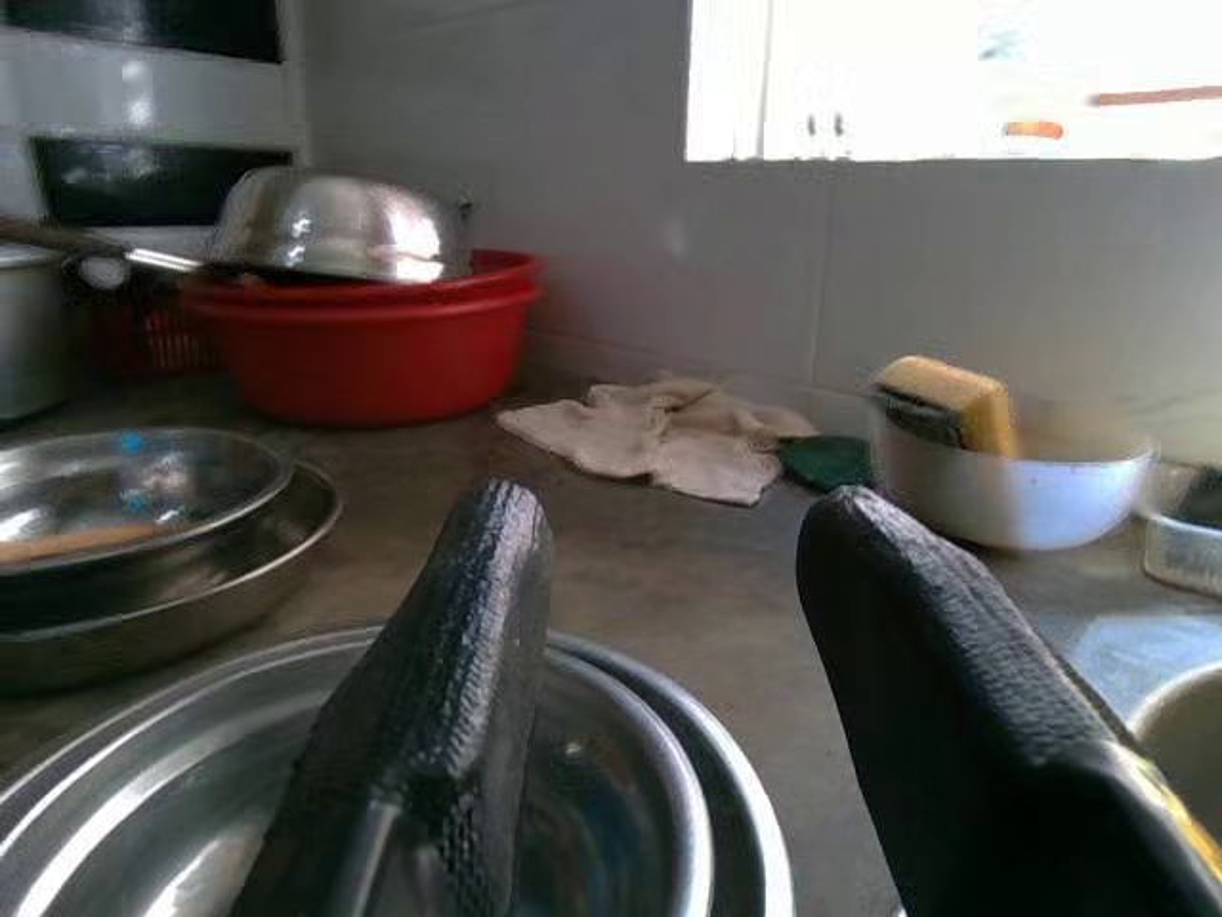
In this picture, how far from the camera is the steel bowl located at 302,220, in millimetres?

Its depth is about 568 millimetres.

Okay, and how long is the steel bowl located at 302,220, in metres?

Best guess, 0.184 metres.

